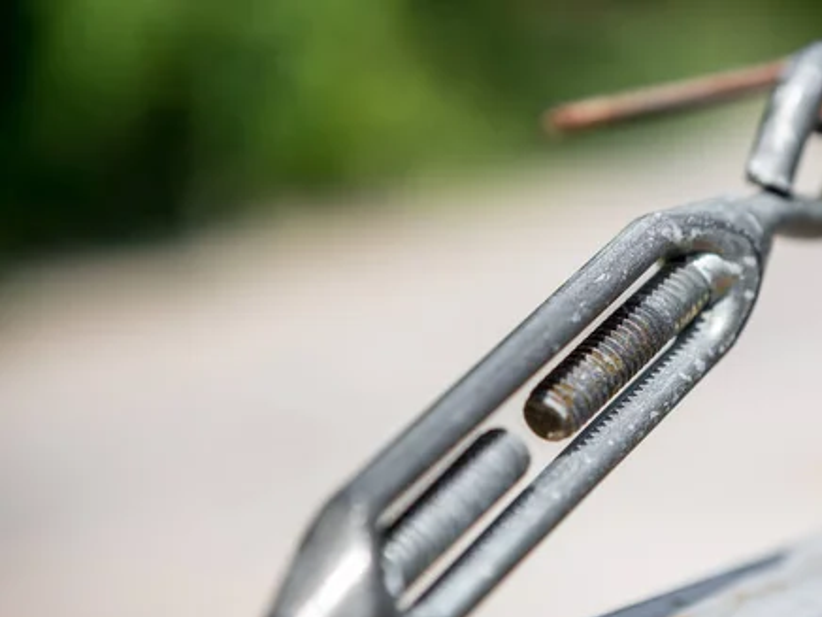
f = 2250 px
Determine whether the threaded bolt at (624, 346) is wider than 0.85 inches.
no

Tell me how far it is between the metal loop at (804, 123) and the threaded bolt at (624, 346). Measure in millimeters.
76

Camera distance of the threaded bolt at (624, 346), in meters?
0.350

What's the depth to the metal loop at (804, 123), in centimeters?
40.5

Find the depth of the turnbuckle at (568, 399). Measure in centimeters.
34.2

